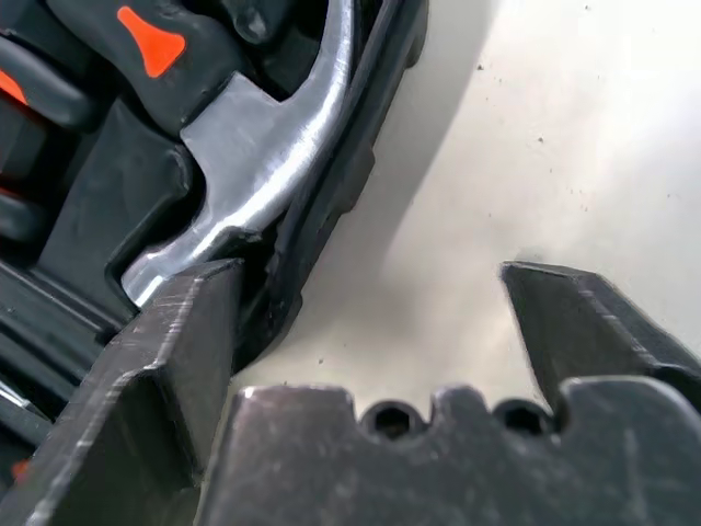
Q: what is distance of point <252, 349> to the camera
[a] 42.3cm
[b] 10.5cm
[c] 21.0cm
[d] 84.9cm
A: [b] 10.5cm
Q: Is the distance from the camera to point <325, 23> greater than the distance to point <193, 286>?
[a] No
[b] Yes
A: [b] Yes
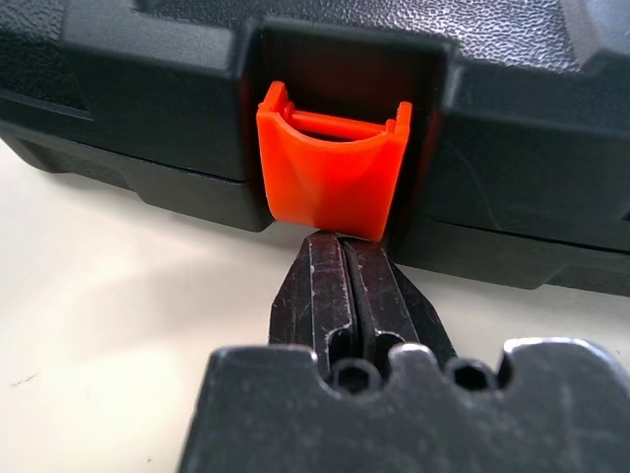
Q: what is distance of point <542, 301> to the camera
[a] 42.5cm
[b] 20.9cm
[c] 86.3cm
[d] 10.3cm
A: [d] 10.3cm
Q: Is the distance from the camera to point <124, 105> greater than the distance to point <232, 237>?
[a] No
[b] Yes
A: [a] No
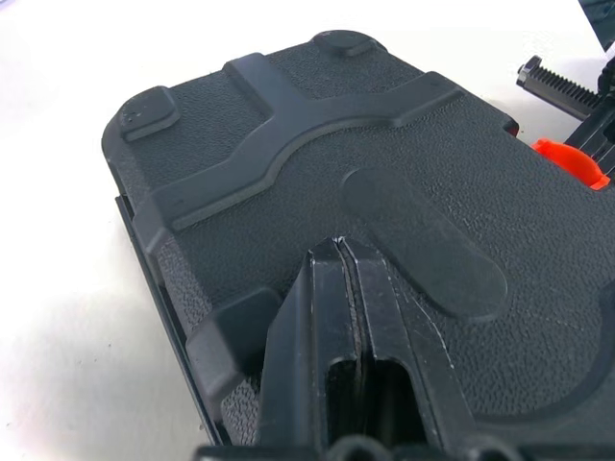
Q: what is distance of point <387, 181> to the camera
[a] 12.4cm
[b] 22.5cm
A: [a] 12.4cm
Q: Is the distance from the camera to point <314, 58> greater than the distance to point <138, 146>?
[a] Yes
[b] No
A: [a] Yes
